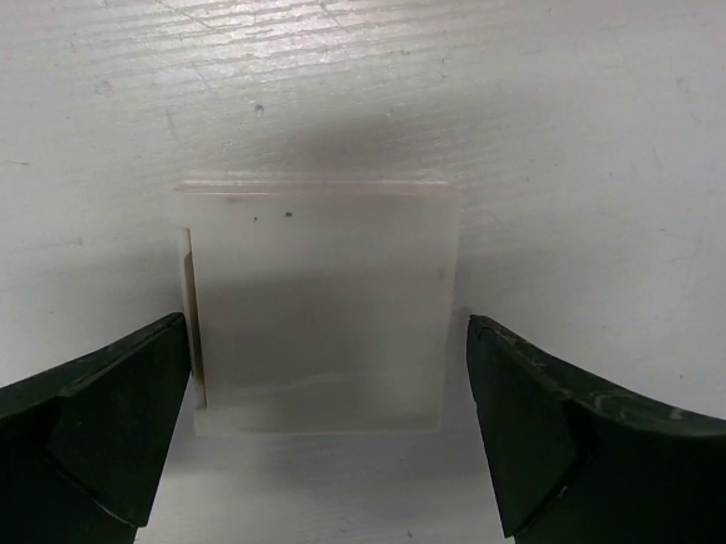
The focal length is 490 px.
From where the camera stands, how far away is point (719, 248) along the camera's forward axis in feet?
0.51

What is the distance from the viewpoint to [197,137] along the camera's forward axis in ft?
0.43

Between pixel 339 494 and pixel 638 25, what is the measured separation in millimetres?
172

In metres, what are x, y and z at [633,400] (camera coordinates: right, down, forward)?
(0.046, 0.022, 0.085)

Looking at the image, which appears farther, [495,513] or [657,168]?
[495,513]

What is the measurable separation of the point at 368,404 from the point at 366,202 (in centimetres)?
6.3

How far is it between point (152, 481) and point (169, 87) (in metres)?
0.10

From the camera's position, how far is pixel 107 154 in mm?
130

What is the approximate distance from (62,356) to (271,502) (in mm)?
87

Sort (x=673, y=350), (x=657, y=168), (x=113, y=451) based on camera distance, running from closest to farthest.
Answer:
(x=113, y=451)
(x=657, y=168)
(x=673, y=350)

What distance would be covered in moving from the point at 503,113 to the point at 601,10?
1.37 inches

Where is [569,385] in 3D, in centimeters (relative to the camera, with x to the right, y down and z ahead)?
(3.8, 2.1, 9.2)

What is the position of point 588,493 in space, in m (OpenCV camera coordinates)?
(0.034, 0.034, 0.076)

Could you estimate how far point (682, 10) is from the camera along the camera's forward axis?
0.428ft

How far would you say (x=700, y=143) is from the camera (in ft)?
0.47

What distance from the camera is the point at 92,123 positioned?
0.13 metres

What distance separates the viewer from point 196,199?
0.418 ft

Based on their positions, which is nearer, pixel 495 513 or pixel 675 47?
pixel 675 47

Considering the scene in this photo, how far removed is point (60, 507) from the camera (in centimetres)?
8.0

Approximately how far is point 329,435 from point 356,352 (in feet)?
0.13

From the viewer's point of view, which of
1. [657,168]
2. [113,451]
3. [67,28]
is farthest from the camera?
[657,168]

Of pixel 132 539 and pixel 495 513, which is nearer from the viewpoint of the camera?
pixel 132 539

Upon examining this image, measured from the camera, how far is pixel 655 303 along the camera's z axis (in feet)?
0.53
